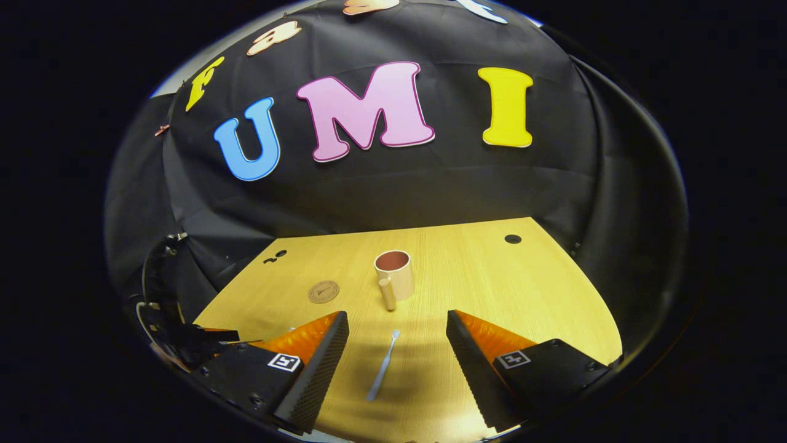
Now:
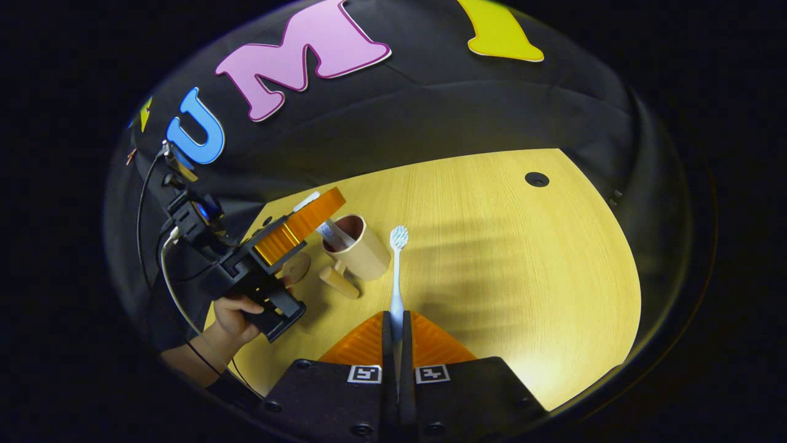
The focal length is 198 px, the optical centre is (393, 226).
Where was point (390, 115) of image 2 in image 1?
[418, 187]
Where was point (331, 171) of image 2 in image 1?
[356, 223]
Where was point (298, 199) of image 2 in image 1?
[315, 241]
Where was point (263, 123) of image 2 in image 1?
[321, 165]
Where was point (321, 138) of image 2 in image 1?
[361, 193]
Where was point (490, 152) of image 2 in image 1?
[480, 221]
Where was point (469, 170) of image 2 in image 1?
[465, 233]
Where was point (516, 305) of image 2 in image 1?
[508, 309]
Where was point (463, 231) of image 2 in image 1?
[465, 270]
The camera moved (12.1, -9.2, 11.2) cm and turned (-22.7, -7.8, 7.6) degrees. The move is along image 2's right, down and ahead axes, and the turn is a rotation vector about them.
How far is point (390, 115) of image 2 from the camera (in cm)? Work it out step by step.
In image 1: (418, 187)
Lens distortion: too large to triangulate
Depth ≈ 36.1 cm
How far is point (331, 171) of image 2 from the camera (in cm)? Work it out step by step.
In image 1: (356, 223)
Lens distortion: too large to triangulate
Depth ≈ 54.2 cm
